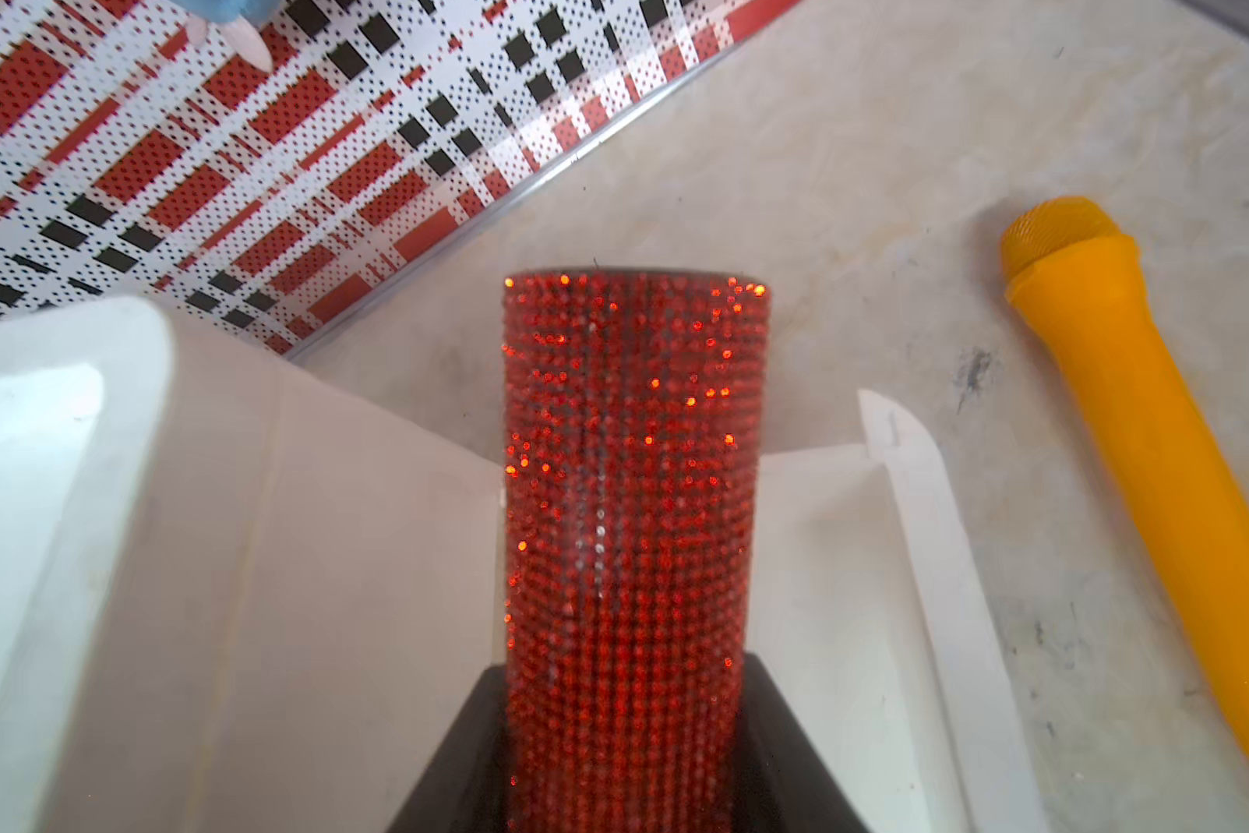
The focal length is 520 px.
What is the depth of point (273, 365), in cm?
11.5
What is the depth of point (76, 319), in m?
0.108
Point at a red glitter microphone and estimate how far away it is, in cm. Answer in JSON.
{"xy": [633, 351], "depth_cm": 6.8}
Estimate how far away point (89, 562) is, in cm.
8.4
